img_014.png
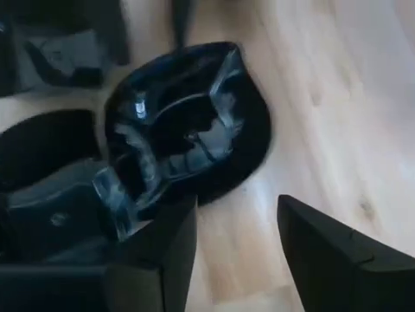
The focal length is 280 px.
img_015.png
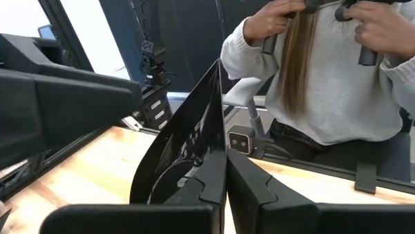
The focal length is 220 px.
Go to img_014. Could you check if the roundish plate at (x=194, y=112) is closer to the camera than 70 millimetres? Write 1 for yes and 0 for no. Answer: 0
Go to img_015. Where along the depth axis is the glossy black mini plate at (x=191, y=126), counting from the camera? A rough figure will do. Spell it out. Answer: One hundred eleven millimetres.
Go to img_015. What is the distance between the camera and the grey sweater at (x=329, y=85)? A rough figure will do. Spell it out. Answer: Six hundred forty-nine millimetres.
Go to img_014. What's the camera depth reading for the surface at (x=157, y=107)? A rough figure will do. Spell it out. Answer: One hundred fifty-seven millimetres.
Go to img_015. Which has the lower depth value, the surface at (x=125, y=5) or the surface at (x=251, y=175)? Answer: The surface at (x=251, y=175).
